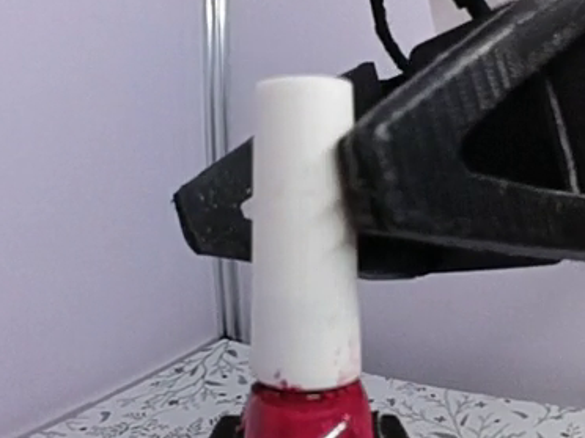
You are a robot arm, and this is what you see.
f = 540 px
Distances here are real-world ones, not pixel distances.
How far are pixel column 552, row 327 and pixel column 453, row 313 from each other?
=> 140 millimeters
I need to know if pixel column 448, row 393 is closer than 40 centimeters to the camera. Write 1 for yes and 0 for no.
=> 0
